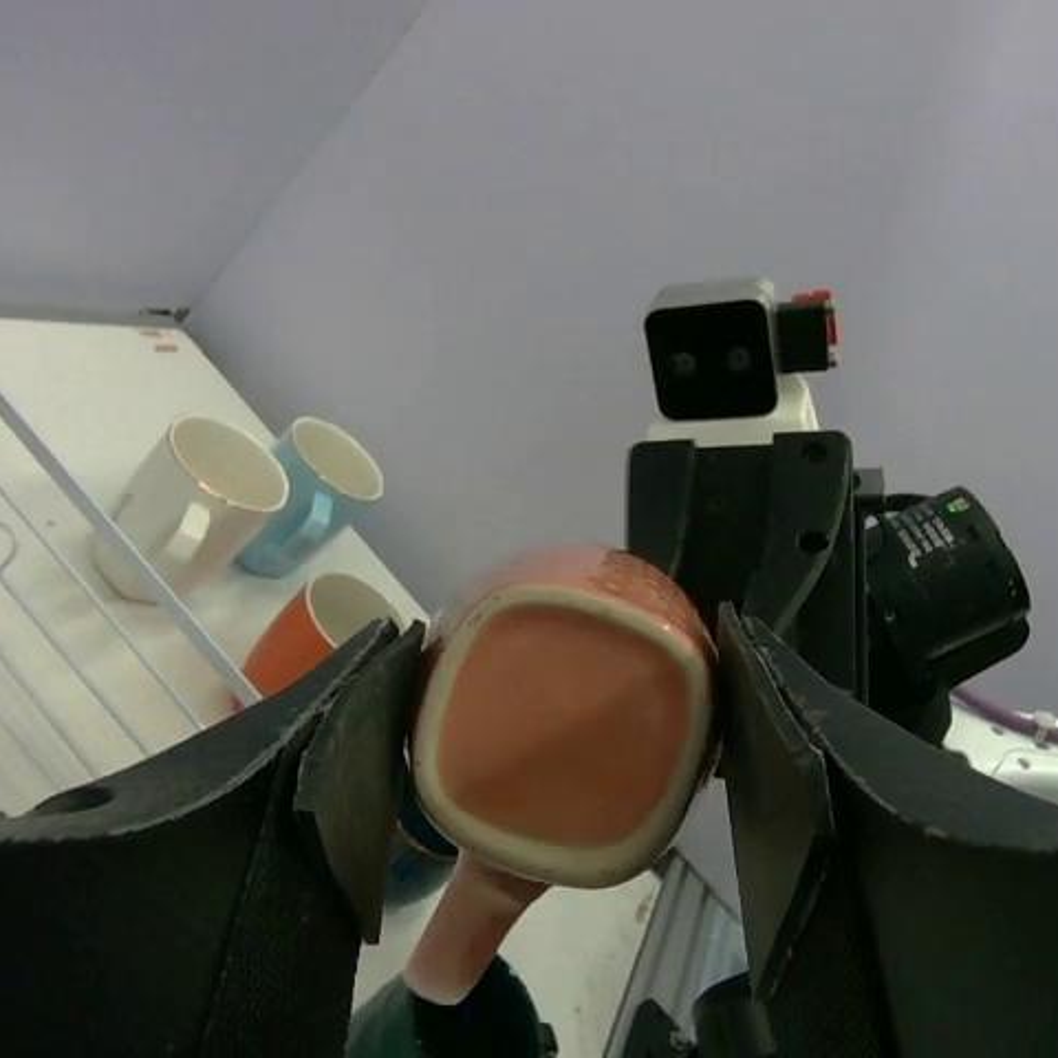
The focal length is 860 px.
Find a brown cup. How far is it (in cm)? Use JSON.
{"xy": [565, 726], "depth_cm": 12.9}
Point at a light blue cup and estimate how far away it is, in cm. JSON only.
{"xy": [336, 479], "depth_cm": 66.1}
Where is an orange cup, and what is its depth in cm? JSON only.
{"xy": [336, 605], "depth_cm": 57.4}
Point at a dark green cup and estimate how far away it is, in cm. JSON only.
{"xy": [497, 1023], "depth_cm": 45.4}
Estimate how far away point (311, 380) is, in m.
0.86
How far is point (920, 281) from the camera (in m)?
0.70
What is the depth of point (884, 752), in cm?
8.9
